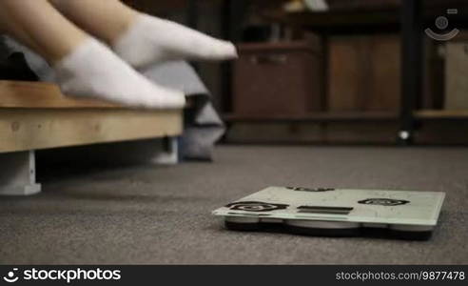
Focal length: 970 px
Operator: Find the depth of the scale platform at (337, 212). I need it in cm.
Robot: 158.0 cm
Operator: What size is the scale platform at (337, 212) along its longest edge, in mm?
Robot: 371 mm
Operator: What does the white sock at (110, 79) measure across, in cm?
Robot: 7.6 cm
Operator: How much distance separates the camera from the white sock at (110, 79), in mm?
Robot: 1678 mm
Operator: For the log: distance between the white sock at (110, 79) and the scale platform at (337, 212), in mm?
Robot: 450 mm
